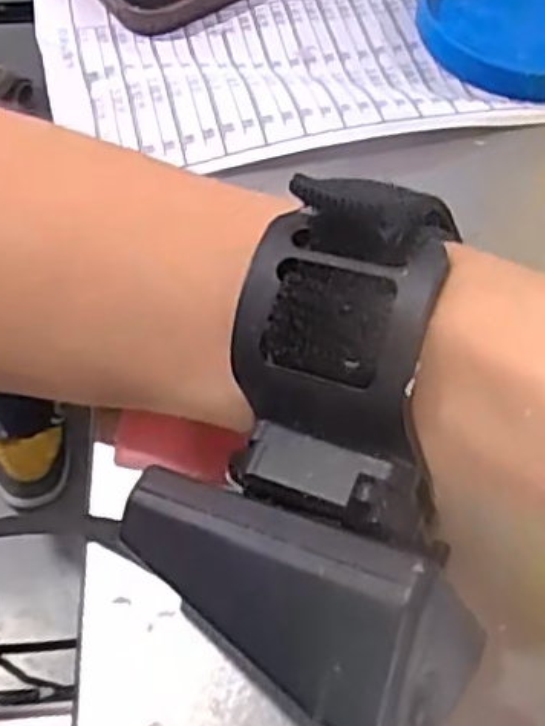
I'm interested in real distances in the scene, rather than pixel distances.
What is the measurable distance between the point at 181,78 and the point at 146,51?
0.024 m

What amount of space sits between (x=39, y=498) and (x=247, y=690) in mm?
901

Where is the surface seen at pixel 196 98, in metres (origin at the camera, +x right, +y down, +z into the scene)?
(-0.025, -0.086, 0.276)

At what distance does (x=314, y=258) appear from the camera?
154 millimetres

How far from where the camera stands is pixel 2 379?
0.729ft

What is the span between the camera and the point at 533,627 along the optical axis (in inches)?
7.90

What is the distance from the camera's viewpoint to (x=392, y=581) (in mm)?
148

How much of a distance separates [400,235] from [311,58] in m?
0.174

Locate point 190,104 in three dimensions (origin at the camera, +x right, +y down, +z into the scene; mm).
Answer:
(-27, -83, 274)

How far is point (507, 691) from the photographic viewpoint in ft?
0.638

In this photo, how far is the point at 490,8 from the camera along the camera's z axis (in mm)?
309

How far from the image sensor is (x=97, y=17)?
30.8 cm

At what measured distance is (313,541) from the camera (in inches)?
6.29

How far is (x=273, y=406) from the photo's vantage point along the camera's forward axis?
6.59 inches

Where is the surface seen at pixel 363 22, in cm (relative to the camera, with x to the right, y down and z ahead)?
(3.4, -12.7, 30.9)

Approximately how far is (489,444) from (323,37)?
8.01 inches

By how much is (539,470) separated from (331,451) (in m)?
0.038

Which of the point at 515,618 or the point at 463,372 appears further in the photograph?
the point at 515,618

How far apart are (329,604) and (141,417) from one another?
84 mm
